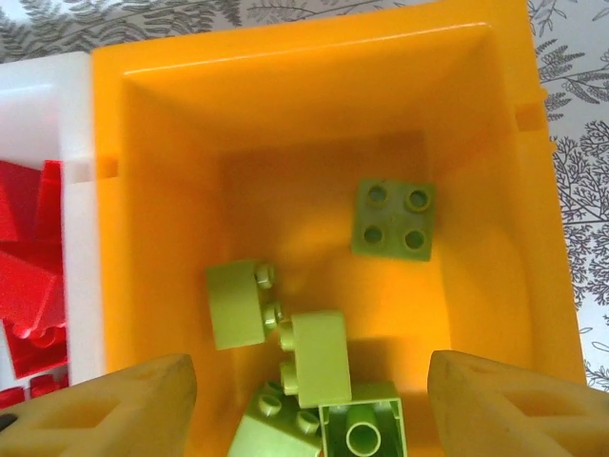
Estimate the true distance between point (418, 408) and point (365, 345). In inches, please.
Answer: Roughly 1.4 inches.
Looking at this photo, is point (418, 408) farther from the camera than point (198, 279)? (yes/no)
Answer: yes
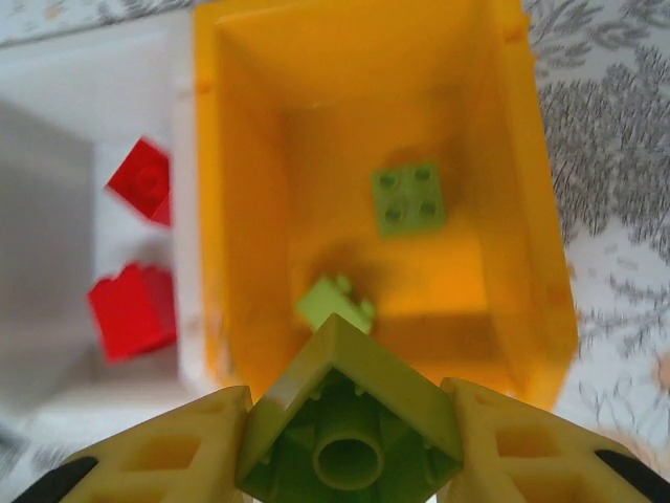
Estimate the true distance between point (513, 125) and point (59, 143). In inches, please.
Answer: Roughly 9.1 inches.
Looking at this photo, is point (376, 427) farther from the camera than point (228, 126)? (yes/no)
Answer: no
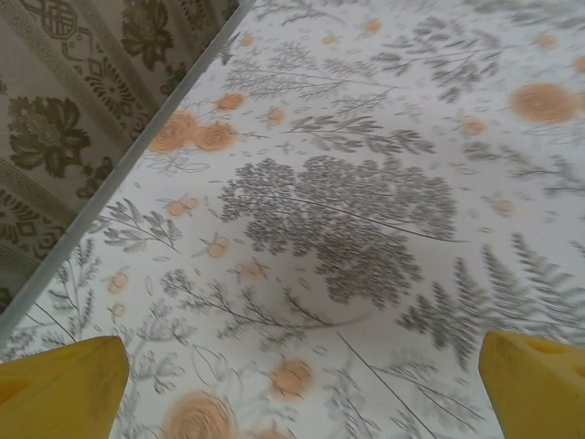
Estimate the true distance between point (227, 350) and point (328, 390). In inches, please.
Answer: Roughly 2.4 inches.
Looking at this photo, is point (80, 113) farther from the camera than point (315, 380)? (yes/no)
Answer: yes
